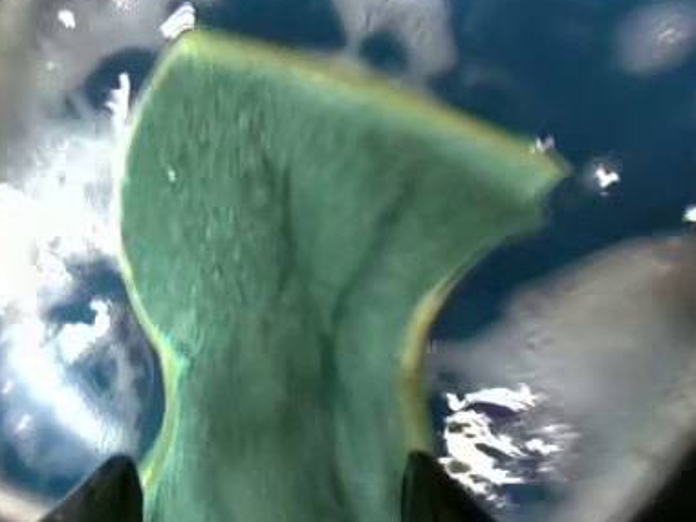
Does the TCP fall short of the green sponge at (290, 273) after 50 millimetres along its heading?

no

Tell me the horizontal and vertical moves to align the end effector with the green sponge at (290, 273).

right 4 millimetres, up 21 millimetres

